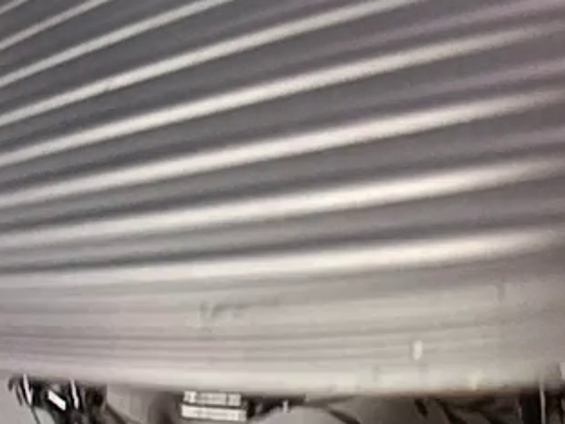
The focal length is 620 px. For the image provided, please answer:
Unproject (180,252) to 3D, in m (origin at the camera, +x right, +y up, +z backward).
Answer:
(-0.009, -0.004, -0.054)

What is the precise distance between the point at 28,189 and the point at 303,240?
0.112 ft

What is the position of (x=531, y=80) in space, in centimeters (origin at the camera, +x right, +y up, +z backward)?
(1.7, 0.9, -4.0)

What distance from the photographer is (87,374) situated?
2.34 inches

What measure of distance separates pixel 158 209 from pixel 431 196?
0.025m

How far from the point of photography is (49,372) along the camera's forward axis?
0.062m

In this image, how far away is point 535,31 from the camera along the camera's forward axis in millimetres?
40

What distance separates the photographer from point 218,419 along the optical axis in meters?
0.126

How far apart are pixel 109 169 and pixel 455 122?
1.31 inches

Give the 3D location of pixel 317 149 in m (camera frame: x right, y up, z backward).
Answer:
(0.003, 0.005, -0.048)

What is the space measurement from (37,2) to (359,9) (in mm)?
40

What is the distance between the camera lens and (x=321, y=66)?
4.8 cm

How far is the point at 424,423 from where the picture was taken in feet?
0.346

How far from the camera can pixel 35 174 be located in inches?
2.51

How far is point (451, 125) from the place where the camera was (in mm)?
43

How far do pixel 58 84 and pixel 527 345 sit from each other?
52 mm

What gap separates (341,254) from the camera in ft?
0.153
